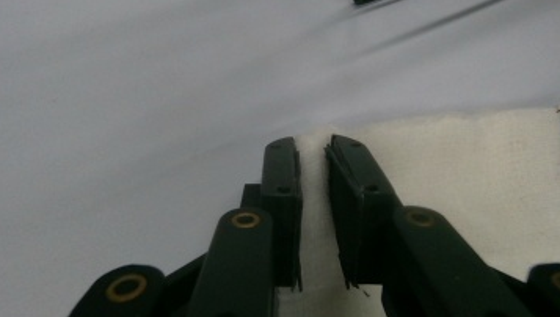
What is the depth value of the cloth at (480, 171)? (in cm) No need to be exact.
Maybe 10 centimetres.
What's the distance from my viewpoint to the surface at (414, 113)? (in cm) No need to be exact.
Its depth is about 13 centimetres.
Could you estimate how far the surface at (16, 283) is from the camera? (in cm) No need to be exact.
I'd estimate 9 centimetres.
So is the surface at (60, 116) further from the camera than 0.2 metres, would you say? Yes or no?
No
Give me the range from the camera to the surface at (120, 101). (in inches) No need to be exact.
It's 5 inches away.
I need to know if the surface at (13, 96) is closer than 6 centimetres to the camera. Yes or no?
No
